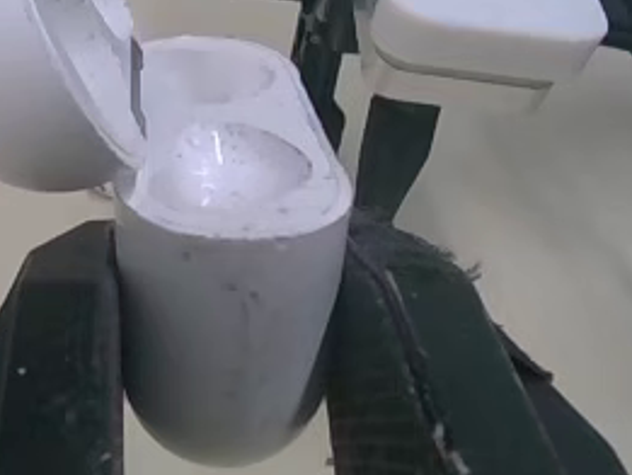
How far is pixel (328, 170) located from pixel (223, 182), in cm? About 1 cm, straight-line.
How far are pixel (325, 182) and pixel (66, 275) from each other, in cm? It comes to 2 cm.
Estimate depth: pixel (35, 427). [cm] Close to 6 cm.
How far from the camera would you say pixel (32, 146) is, in cm? I'd say 8 cm.
pixel (325, 182) further than 17 cm from cam
Reply YES or NO. NO
Estimate depth: pixel (359, 248). [cm] 8 cm.
Under 14 cm from the camera, pixel (223, 182)? Reply YES or NO. YES
Tell me how far it is between pixel (359, 248) and pixel (35, 427). [cm] Roughly 3 cm.
